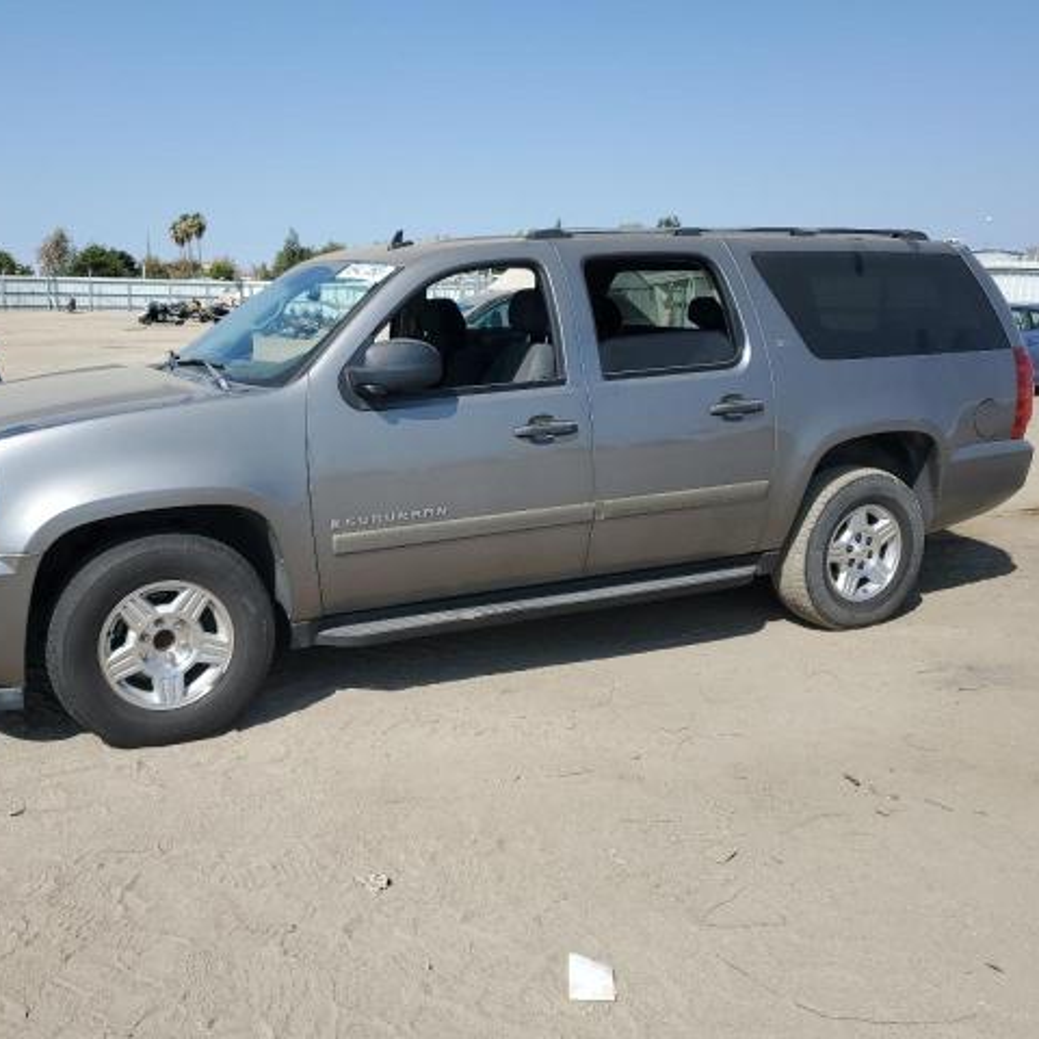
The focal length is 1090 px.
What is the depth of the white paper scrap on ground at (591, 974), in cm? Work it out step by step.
Edges: (566, 977), (614, 977)
Actual span ≈ 12.3 cm
Span in the image = 614 − 566 = 48 px
Distance = focal length × actual span ÷ span in the image = 1090 × 12.3 ÷ 48 = 279.3 cm
